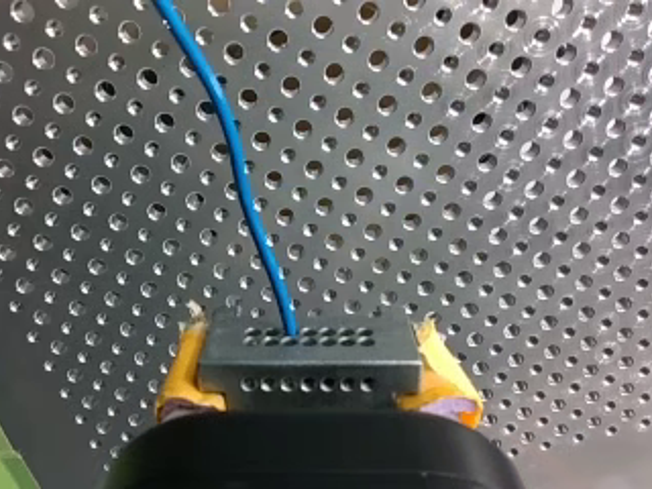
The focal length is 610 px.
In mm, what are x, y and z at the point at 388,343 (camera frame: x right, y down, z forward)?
(12, 19, 117)

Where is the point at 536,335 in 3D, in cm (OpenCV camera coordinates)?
(11.6, 5.0, 34.5)

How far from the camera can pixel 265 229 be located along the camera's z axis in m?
0.306

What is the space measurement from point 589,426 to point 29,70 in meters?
0.360

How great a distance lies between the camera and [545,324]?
345 millimetres

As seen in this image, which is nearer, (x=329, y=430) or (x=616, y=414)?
(x=329, y=430)

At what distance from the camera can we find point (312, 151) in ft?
0.953

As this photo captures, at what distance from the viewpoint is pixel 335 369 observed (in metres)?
0.111

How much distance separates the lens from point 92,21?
260 mm

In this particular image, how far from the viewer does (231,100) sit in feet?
0.910

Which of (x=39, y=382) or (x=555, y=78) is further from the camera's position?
(x=39, y=382)

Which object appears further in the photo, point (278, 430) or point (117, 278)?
point (117, 278)

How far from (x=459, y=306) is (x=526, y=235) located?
2.01 inches

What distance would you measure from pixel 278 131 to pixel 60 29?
0.102m

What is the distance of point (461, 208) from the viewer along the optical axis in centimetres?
30.8

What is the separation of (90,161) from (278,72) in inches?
3.84

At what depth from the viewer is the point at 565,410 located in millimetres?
369
